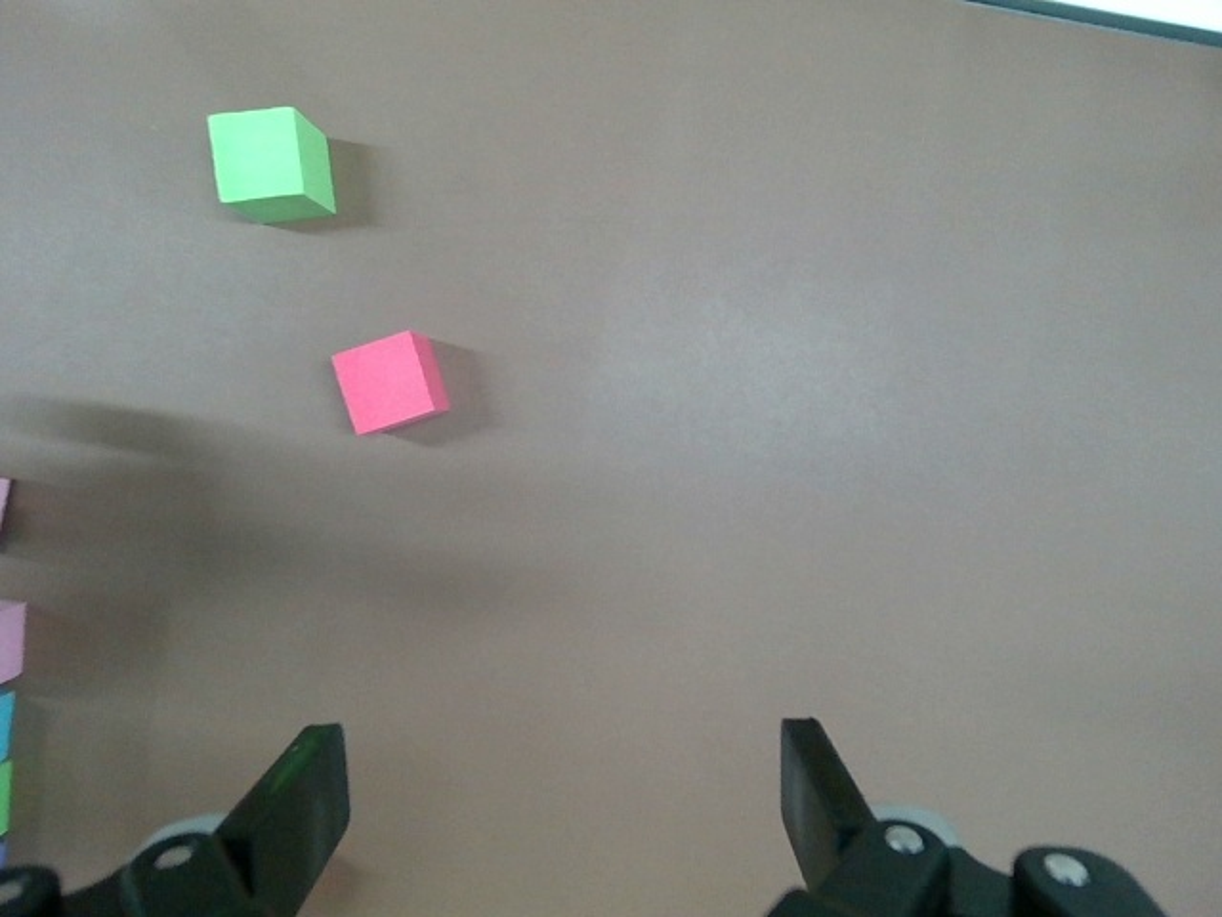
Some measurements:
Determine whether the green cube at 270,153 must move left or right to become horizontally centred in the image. Right.
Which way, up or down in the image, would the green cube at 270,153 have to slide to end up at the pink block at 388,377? Down.
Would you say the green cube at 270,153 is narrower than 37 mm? No.
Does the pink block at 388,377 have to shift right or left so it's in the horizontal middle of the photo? Right.
